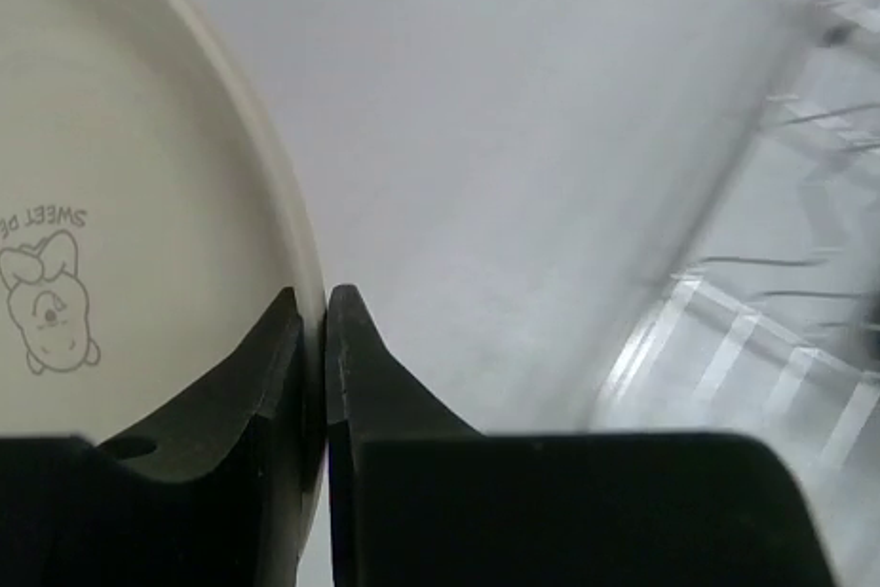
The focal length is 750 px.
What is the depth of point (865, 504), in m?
0.351
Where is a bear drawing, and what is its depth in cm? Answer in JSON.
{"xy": [46, 302], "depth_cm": 19.5}
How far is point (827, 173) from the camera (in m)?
0.388
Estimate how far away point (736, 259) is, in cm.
38.2
